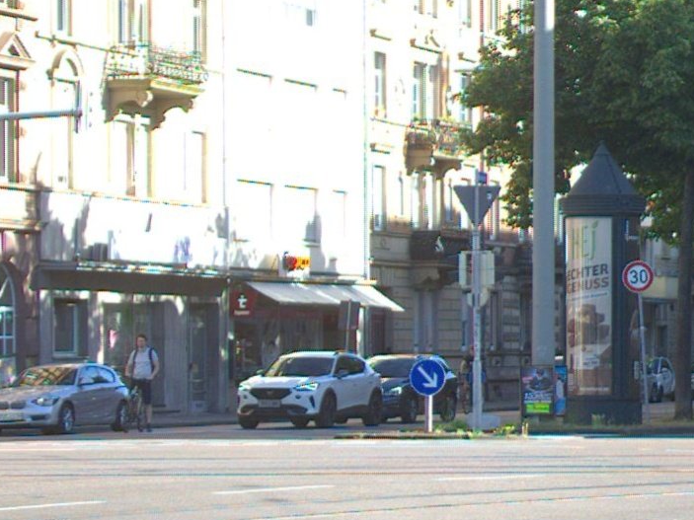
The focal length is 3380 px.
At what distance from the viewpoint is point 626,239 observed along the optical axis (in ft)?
213

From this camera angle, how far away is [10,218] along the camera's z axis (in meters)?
74.1

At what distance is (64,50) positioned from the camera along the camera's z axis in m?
77.0

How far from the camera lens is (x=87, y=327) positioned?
256 feet

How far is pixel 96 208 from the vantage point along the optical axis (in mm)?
78333

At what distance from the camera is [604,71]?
68.6m

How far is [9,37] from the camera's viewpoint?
74471mm

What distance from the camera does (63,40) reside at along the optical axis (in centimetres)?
7708
